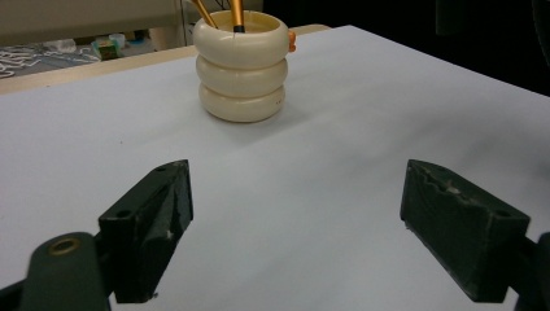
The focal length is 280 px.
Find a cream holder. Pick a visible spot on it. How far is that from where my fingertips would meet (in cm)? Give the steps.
Where the fingertips would meet: at (299, 174), depth ~ 11.4 cm
Cream holder: at (241, 61), depth ~ 27.0 cm
Ahead = object depth - fingertip depth = 27.0 - 11.4 = 15.6 cm
Right of the fingertips ~ -4.1 cm
Down from the fingertips ~ -9.8 cm
Distance = sqrt(ahead**2 + right**2 + down**2) = sqrt(15.6**2 + (-4.1)**2 + (-9.8)**2) = 18.9 cm
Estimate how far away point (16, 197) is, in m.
0.22
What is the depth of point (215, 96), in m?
0.31
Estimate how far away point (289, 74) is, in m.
0.43
